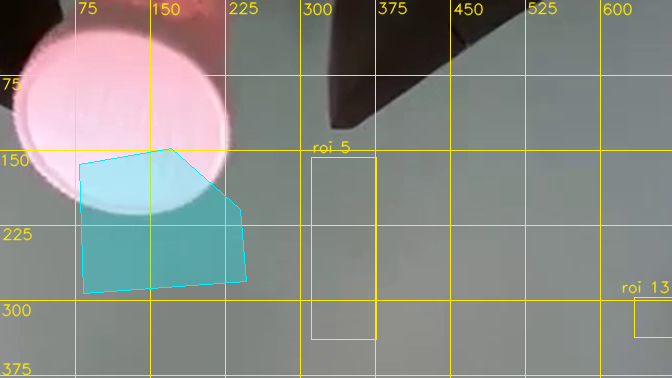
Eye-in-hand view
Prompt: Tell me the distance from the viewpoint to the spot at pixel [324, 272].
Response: The camera depth at the spot at pixel [324, 272] is 7.2 in.

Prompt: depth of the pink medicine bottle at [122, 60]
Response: In camera coordinates, the pink medicine bottle at [122, 60] has a depth of 2.7 in.

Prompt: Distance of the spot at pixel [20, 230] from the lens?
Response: The range from the camera to the spot at pixel [20, 230] is 6.6 in.

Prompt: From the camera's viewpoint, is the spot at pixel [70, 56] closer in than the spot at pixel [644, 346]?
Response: yes

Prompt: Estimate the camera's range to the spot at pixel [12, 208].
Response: The spot at pixel [12, 208] lies at roughly 6.4 in from the camera.

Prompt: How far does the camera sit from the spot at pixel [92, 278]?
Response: From where the picture was taken, the spot at pixel [92, 278] is about 7.1 in away.

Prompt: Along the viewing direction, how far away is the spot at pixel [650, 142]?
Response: The depth of the spot at pixel [650, 142] is 6.4 in.

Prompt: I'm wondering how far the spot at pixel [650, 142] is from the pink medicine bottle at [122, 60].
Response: The direct distance between the pink medicine bottle at [122, 60] and the spot at pixel [650, 142] works out to 5.3 in.

